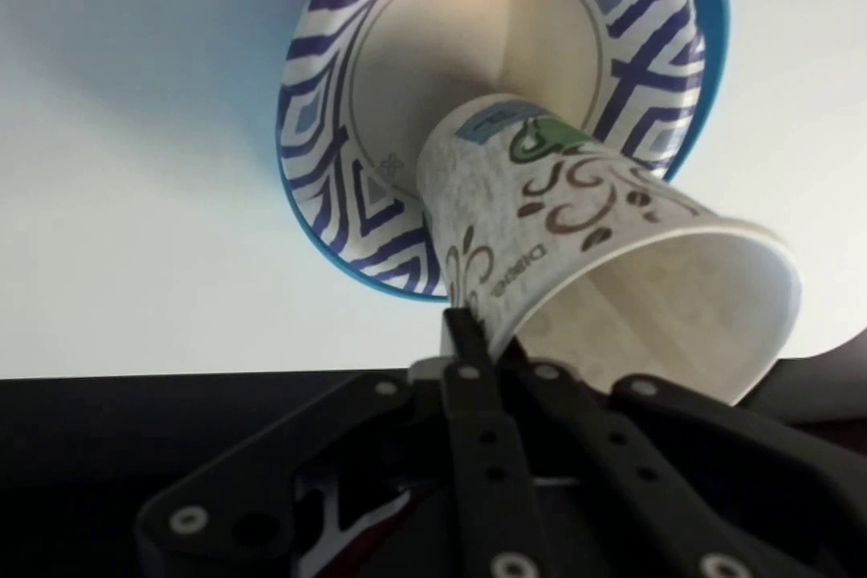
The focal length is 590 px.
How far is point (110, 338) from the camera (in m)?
0.333
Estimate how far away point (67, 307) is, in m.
0.313
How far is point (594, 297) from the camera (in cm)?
20.8
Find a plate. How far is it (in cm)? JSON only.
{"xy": [607, 61], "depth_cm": 22.3}
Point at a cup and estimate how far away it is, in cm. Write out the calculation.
Pixel: (636, 283)
Edges: (417, 178), (768, 368)
Span in pixels = sqrt((768 - 417)^2 + (368 - 178)^2) = 399 px
True span: about 13.2 cm
Depth = focal length * true span / span in pixels = 590 * 13.2 / 399 = 19.5 cm
